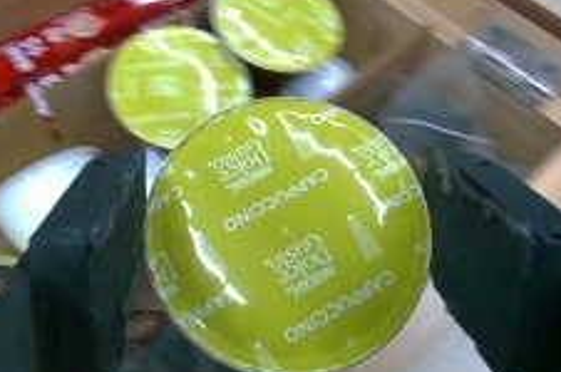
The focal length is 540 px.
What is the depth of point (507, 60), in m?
0.21
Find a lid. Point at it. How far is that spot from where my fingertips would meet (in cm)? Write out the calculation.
Where the fingertips would meet: at (279, 179), depth ~ 11.2 cm
Lid: at (291, 231), depth ~ 8.3 cm
Forward = object depth - fingertip depth = 8.3 - 11.2 = -2.9 cm
Right of the fingertips ~ 0.0 cm
Down from the fingertips ~ 0.6 cm
Distance = sqrt(forward**2 + right**2 + down**2) = sqrt((-2.9)**2 + 0.0**2 + 0.6**2) = 3.0 cm
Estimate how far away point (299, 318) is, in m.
0.08
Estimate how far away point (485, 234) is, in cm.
7.8
